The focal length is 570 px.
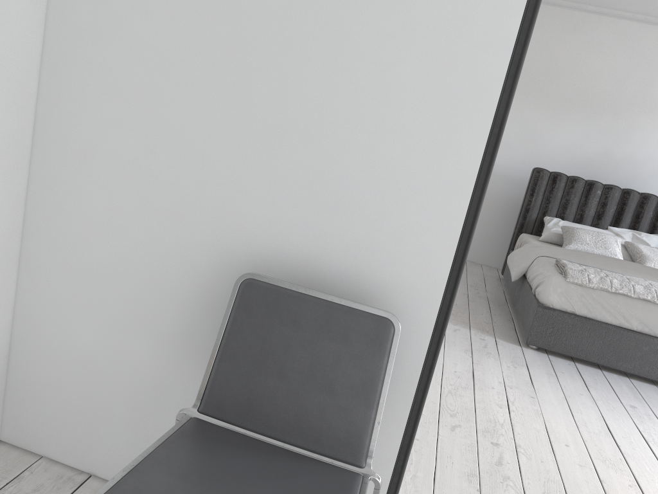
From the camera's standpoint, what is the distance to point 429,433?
8.04 feet

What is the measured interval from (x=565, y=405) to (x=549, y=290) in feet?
2.99

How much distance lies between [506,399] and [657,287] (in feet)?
5.10

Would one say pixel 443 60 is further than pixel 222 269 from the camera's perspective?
No

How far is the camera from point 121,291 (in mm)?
1613

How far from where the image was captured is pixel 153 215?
5.09 feet

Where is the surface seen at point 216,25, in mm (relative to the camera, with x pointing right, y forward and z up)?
(-280, 1423, 548)

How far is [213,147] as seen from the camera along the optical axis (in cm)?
148

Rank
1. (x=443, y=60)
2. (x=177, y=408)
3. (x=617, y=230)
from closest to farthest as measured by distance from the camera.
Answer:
(x=443, y=60), (x=177, y=408), (x=617, y=230)

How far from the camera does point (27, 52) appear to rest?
149cm

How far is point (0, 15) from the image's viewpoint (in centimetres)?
138

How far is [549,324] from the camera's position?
12.4ft

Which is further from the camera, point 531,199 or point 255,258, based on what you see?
point 531,199

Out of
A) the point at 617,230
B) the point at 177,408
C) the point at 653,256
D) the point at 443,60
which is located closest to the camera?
the point at 443,60

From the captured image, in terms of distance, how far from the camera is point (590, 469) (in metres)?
2.47

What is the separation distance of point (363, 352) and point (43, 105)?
1.10 meters

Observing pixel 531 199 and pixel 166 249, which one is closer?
pixel 166 249

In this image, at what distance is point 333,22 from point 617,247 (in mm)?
4373

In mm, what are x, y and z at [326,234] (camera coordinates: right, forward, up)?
(-6, 1452, 27)

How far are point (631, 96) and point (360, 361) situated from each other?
555 centimetres

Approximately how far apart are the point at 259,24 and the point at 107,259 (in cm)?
77

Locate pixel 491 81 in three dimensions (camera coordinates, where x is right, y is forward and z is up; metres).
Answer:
(0.37, 1.30, 0.37)

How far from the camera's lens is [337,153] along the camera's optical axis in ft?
4.63
